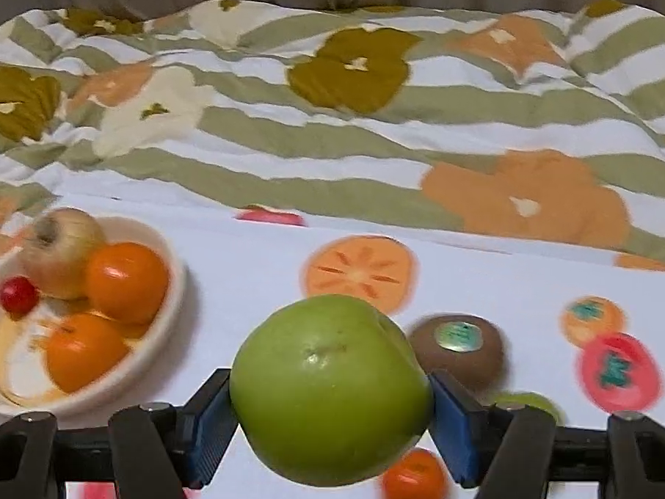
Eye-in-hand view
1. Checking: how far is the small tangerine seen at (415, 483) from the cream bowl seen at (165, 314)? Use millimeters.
194 mm
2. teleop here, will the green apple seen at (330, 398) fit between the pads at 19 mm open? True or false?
false
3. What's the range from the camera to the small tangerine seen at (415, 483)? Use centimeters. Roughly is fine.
26 cm
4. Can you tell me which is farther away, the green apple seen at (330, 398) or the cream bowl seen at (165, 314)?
the cream bowl
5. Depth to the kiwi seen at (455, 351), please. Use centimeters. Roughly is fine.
30 cm
